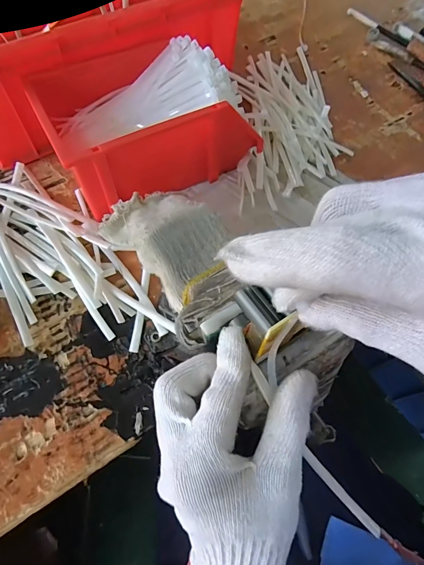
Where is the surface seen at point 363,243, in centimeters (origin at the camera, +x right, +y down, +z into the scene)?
(5.3, -1.3, 12.2)

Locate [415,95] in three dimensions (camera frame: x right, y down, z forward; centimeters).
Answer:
(35.3, -32.3, 60.8)

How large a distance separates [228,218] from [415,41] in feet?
1.842

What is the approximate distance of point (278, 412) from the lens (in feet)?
0.709

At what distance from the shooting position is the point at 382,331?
16.1cm

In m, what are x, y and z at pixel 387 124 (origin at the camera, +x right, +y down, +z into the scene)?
(0.286, -0.259, 0.574)

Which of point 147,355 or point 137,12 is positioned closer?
point 147,355

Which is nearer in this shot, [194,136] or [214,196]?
[194,136]

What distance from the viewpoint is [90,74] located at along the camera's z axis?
435 mm

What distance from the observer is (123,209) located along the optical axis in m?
0.356

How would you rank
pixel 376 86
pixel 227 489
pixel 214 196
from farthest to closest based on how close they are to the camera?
pixel 376 86 → pixel 214 196 → pixel 227 489

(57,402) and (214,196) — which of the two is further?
(214,196)

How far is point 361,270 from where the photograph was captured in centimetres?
12.3

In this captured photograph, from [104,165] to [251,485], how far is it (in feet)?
1.042

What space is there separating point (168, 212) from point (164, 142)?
0.111 m

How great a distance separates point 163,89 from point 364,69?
1.390 ft

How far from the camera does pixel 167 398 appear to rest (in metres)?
0.227

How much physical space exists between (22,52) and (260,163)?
30.6cm

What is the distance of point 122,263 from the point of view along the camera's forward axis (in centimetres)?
41.6

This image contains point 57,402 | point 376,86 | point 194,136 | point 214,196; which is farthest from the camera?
point 376,86

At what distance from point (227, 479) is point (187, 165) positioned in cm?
34.6

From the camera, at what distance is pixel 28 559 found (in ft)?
2.551

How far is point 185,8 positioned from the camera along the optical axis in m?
0.453
